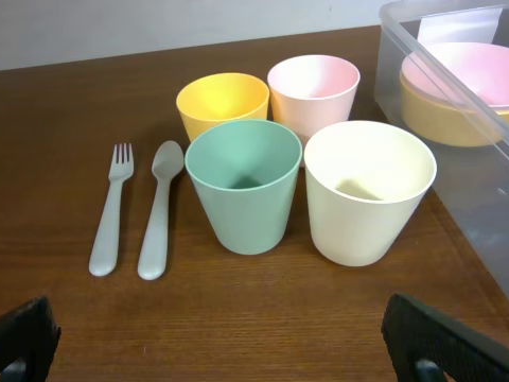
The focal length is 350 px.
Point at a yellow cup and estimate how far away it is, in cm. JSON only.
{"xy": [226, 97], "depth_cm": 31.9}
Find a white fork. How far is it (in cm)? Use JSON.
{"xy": [103, 254], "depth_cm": 28.4}
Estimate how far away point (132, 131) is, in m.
0.42
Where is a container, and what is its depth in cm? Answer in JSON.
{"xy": [496, 187], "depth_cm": 21.2}
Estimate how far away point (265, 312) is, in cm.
23.8
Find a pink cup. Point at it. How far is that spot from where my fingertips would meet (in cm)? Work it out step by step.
Where the fingertips would meet: at (220, 314), depth ~ 9.5 cm
Pink cup: at (313, 81), depth ~ 32.1 cm
Ahead = object depth - fingertip depth = 32.1 - 9.5 = 22.6 cm
Right of the fingertips ~ 8.4 cm
Down from the fingertips ~ -13.7 cm
Total distance = sqrt(ahead**2 + right**2 + down**2) = sqrt(22.6**2 + 8.4**2 + (-13.7)**2) = 27.7 cm
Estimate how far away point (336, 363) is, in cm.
21.0
